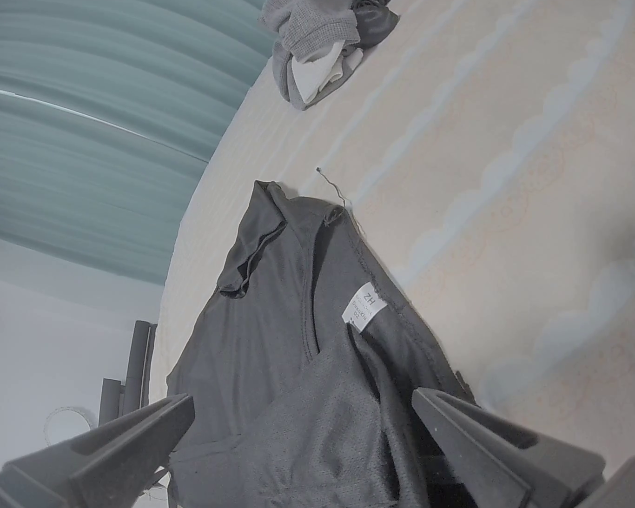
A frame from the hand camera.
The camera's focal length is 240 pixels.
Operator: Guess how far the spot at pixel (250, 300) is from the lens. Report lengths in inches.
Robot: 10.7 in
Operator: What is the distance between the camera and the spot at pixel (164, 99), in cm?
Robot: 115.3 cm
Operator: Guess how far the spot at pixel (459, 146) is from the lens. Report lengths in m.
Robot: 0.132 m
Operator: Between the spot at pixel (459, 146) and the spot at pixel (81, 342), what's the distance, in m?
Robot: 2.855 m
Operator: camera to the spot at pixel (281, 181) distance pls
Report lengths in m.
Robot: 0.312 m
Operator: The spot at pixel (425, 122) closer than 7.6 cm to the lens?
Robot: no
